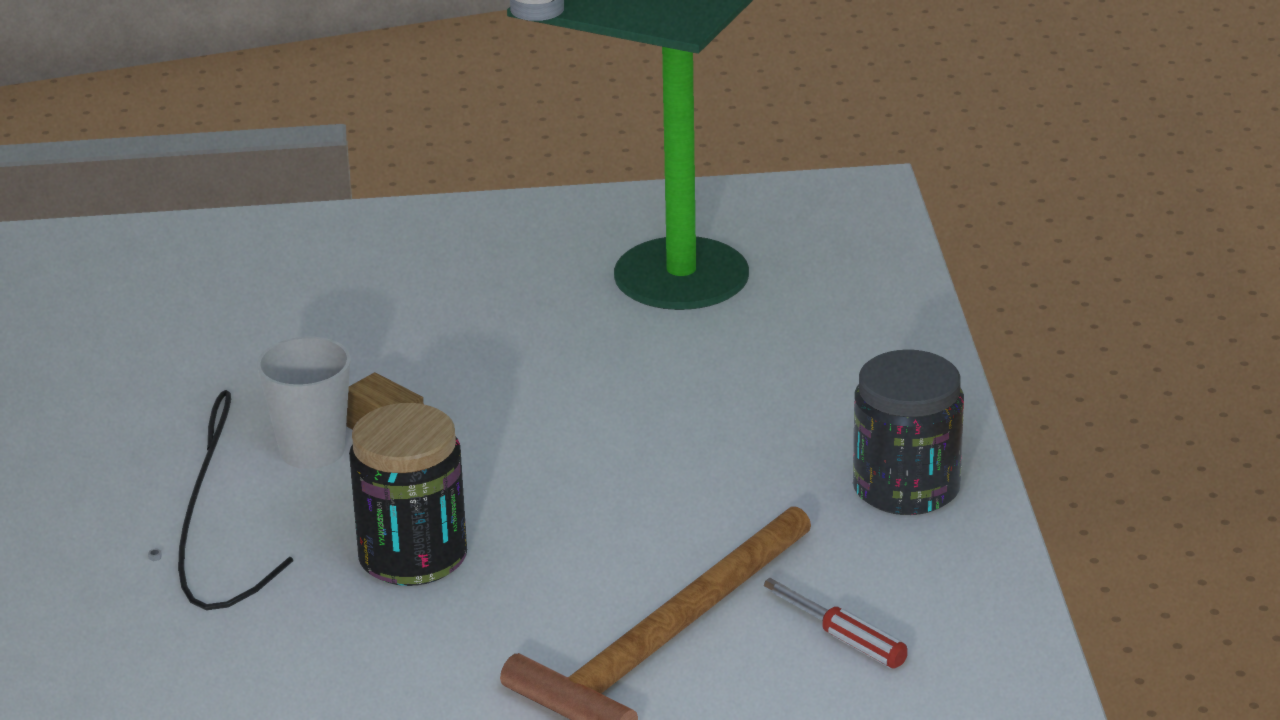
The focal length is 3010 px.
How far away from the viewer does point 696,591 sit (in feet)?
7.546

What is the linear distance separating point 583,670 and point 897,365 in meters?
0.383

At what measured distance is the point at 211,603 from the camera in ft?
7.659

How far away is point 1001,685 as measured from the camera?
2235mm

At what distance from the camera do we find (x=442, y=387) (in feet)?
8.526

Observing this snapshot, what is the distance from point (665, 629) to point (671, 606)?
2.2cm

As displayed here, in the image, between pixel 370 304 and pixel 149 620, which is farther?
pixel 370 304

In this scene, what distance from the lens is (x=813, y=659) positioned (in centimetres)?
226.6

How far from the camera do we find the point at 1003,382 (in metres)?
3.847

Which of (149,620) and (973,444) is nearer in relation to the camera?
(149,620)

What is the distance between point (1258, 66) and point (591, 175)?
1.055 m

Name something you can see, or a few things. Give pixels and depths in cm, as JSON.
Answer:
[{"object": "screwdriver", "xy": [848, 628], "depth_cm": 226.6}]

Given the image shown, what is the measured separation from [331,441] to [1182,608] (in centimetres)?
130.7

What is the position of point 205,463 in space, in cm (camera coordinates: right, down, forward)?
(-36.0, 8.6, 249.9)

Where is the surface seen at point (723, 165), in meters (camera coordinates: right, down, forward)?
(0.121, -0.281, 4.352)

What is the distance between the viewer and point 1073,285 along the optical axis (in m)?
4.046

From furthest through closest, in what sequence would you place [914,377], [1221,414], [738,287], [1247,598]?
[1221,414] > [1247,598] > [738,287] > [914,377]

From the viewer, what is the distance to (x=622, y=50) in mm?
4675
